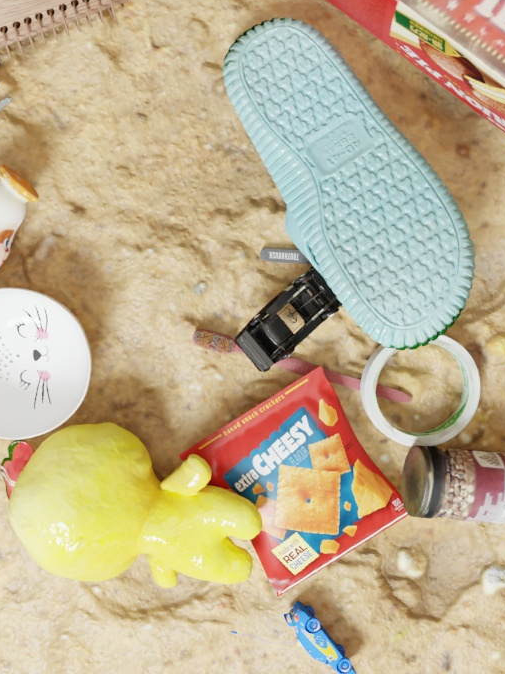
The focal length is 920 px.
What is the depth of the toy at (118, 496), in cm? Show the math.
Edges: (9, 499), (261, 519)
True size across the view ≈ 19.3 cm
Size in the image = √((261 − 9)² + (519 − 499)²) = 253 px
Depth = focal length × true size / size in the image = 920 × 19.3 / 253 = 70.2 cm
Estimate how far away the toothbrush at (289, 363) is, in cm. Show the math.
Edges: (193, 336), (412, 399)
True size across the view ≈ 18.2 cm
Size in the image = √((412 − 193)² + (399 − 336)²) = 228 px
Depth = focal length × true size / size in the image = 920 × 18.2 / 228 = 73.4 cm
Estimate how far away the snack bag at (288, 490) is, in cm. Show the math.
Edges: (253, 406), (346, 554)
True size across the view ≈ 13.9 cm
Size in the image = √((346 − 253)² + (554 − 406)²) = 175 px
Depth = focal length × true size / size in the image = 920 × 13.9 / 175 = 73.1 cm
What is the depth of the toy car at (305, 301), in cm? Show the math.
Edges: (247, 357), (326, 283)
True size across the view ≈ 8.4 cm
Size in the image = √((326 − 247)² + (357 − 283)²) = 108 px
Depth = focal length × true size / size in the image = 920 × 8.4 / 108 = 71.6 cm
